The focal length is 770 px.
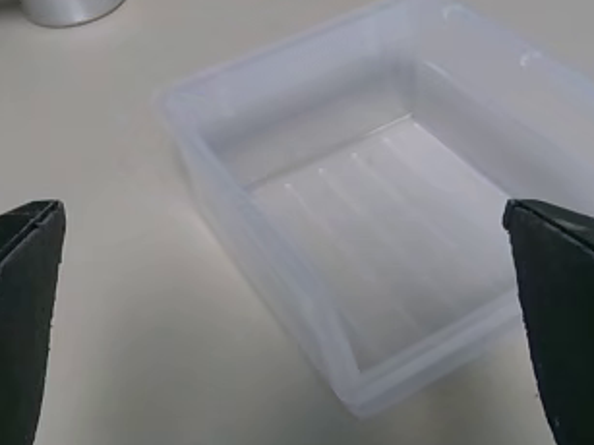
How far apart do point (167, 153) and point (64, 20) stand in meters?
0.112

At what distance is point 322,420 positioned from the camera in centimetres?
17.8

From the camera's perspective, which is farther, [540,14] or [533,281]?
[540,14]

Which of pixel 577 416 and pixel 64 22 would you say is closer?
pixel 577 416

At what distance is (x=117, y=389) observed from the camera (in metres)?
0.188

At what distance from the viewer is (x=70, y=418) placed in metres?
0.184

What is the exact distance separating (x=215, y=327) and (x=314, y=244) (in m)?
0.036

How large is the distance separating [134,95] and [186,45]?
35 millimetres

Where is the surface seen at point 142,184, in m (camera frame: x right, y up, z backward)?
(-0.050, 0.012, -0.245)

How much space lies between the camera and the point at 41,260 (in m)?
0.106

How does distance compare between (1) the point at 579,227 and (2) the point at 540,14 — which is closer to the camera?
(1) the point at 579,227

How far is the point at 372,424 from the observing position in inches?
6.93

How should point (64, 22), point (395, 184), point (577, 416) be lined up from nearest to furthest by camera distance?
1. point (577, 416)
2. point (395, 184)
3. point (64, 22)

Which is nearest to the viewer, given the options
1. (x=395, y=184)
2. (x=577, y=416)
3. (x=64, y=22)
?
(x=577, y=416)

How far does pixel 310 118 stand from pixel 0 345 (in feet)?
0.535

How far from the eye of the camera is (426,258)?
206mm

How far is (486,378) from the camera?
0.182 m

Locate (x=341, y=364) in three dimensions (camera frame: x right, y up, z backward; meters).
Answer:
(0.009, -0.031, -0.174)

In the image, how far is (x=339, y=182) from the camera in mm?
231

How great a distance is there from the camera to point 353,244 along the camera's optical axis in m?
0.211

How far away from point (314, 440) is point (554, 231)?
0.085 meters

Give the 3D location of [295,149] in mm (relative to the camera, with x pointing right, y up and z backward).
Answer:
(-1, 22, -237)

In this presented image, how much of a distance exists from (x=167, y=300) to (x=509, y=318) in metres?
0.087
